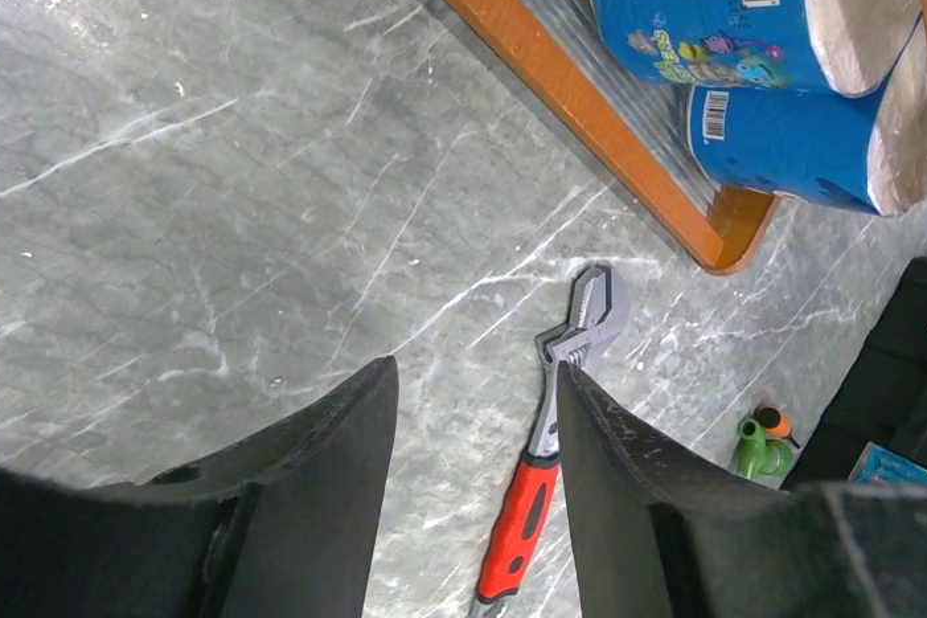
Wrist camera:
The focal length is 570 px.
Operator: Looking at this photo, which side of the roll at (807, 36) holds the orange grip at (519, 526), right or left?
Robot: Left
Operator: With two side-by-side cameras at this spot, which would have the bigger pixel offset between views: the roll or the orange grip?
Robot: The roll
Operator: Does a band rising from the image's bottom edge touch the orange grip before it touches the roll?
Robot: Yes
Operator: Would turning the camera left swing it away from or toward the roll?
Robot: Away from
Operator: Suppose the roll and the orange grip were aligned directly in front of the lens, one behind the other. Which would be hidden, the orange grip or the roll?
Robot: The orange grip
